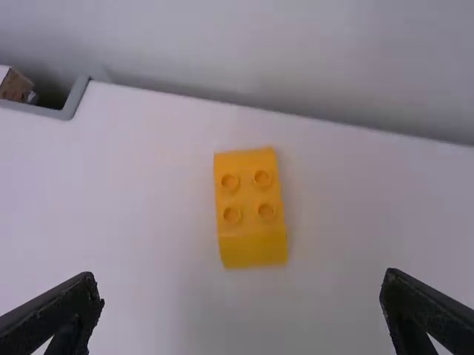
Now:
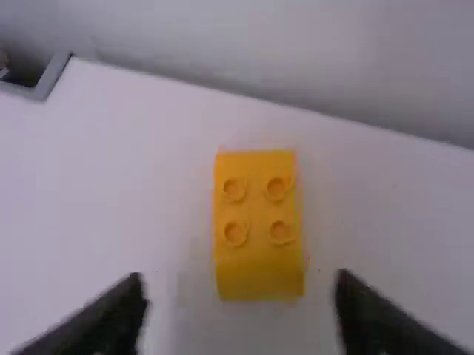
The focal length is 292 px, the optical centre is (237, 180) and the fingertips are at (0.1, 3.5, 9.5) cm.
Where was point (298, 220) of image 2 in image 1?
[281, 202]
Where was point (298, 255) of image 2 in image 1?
[283, 228]
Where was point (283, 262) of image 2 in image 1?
[270, 234]
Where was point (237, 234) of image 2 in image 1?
[233, 215]
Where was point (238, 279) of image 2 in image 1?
[237, 250]
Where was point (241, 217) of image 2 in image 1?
[236, 202]
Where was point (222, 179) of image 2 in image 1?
[219, 174]
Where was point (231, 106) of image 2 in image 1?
[224, 115]
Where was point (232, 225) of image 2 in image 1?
[229, 210]
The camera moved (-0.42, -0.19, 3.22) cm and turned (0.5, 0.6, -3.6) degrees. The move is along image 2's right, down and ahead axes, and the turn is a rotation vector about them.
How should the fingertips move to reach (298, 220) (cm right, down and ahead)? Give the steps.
Match in image 1: (281, 202)
Lens distortion: small
With the camera's turn undone = (281, 202) rotated by (-0.5, -0.6, 3.6) degrees = (276, 207)
Parallax in x = 276 - 298 = -22 px
Pixels from centre = 276 - 237 = 39 px
Depth = (focal length * move right - pixels from centre * move ahead) / parallax = (292 * (-0.42) - 39 * 3.22) / (-22) = (-122.64 - 125.58) / (-22) = -248.22 / (-22) = 11.3 cm
Right of the camera = (x - centre x) * depth / focal length = (298 - 237) * 11.3 / 292 = 2.4 cm
Down from the camera = (y - centre y) * depth / focal length = (220 - 180) * 11.3 / 292 = 1.5 cm
Offset = (right, down, depth) - fingertips = (2.4, 1.5, 11.3) - (0.1, 3.5, 9.5) = (2.3, -2.0, 1.8) cm
Would closing now pinch that exact spot? no
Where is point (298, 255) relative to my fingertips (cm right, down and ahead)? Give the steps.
Match in image 1: (283, 228)
Lens distortion: small
With the camera's turn undone = (283, 228) rotated by (-0.5, -0.6, 3.6) degrees = (277, 233)
Parallax in y = 233 - 255 = -22 px
Pixels from centre = 233 - 180 = 53 px
Depth = (focal length * move down - pixels from centre * move ahead) / parallax = (292 * (-0.19) - 53 * 3.22) / (-22) = (-55.48 - 170.66) / (-22) = -226.14 / (-22) = 10.3 cm
Right of the camera = (x - centre x) * depth / focal length = (298 - 237) * 10.3 / 292 = 2.2 cm
Down from the camera = (y - centre y) * depth / focal length = (255 - 180) * 10.3 / 292 = 2.6 cm
Offset = (right, down, depth) - fingertips = (2.2, 2.6, 10.3) - (0.1, 3.5, 9.5) = (2.1, -0.9, 0.8) cm
Would closing now pinch that exact spot? maybe
